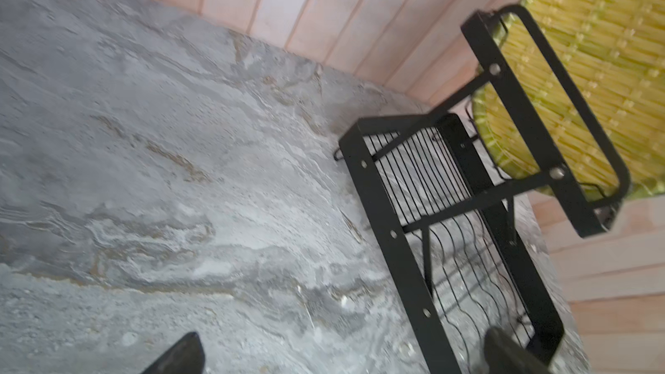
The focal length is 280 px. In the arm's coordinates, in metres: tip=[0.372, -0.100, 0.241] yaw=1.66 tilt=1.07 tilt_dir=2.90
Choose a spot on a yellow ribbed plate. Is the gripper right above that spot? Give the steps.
Yellow ribbed plate: at (641, 14)
Where the gripper would land: (215, 353)
Error right in the picture ≈ 0.194 m
Error up in the picture ≈ 0.196 m
Picture right, in the arm's axes = (cos(yaw), sin(yaw)) = (cos(1.66), sin(1.66)) = (-0.089, 0.996)
Picture up, in the arm's axes = (-sin(yaw), cos(yaw)) = (-0.996, -0.089)
Move = error right * picture right + error up * picture up = 0.194 * (-0.089, 0.996) + 0.196 * (-0.996, -0.089) = (-0.212, 0.176) m
New position = tip + move = (0.372, -0.100) + (-0.212, 0.176) = (0.160, 0.076) m
Length of the move = sqrt((-0.212)^2 + 0.176^2) = 0.276 m
Lined up (within 0.02 m)? 0.276 >= 0.02, so no
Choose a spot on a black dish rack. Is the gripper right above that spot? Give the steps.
Black dish rack: at (441, 214)
Where the gripper would land: (215, 353)
Error right in the picture ≈ 0.187 m
Error up in the picture ≈ 0.122 m
Picture right, in the arm's axes = (cos(yaw), sin(yaw)) = (cos(1.66), sin(1.66)) = (-0.089, 0.996)
Picture up, in the arm's axes = (-sin(yaw), cos(yaw)) = (-0.996, -0.089)
Move = error right * picture right + error up * picture up = 0.187 * (-0.089, 0.996) + 0.122 * (-0.996, -0.089) = (-0.138, 0.175) m
New position = tip + move = (0.372, -0.100) + (-0.138, 0.175) = (0.234, 0.075) m
Length of the move = sqrt((-0.138)^2 + 0.175^2) = 0.223 m
Lined up (within 0.02 m)? 0.223 >= 0.02, so no
